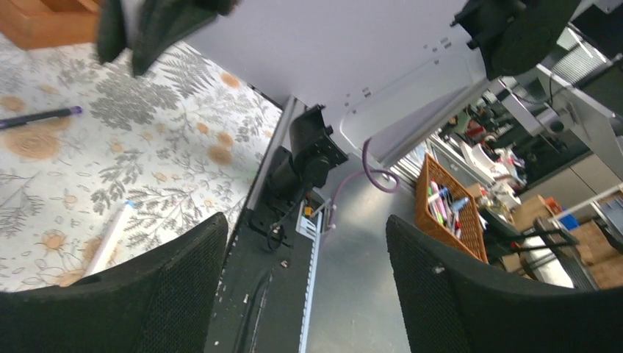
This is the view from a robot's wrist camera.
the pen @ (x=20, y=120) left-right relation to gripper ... Left.
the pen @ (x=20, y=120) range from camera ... 33 centimeters.
